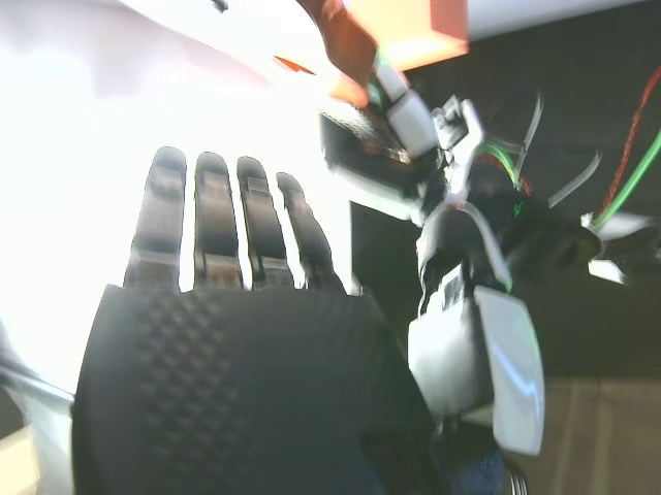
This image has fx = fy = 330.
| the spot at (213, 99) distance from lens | 46 centimetres |
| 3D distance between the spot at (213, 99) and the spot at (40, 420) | 47 centimetres |
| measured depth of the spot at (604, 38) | 55 centimetres |
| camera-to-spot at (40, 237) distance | 36 centimetres |
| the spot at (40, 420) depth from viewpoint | 37 centimetres |
